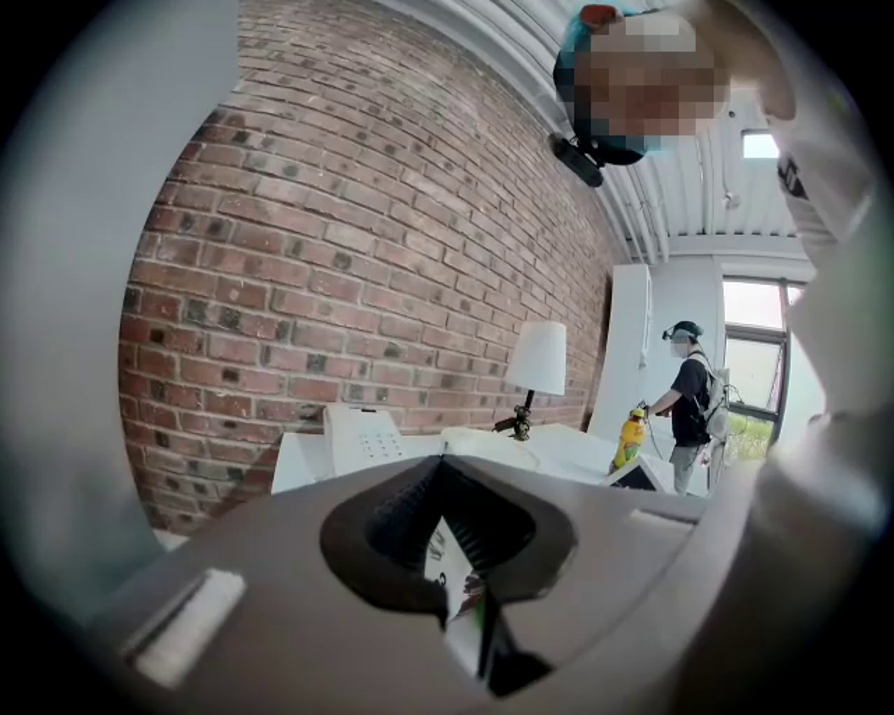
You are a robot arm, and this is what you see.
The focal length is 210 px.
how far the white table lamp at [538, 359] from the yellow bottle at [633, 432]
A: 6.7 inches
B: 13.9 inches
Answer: B
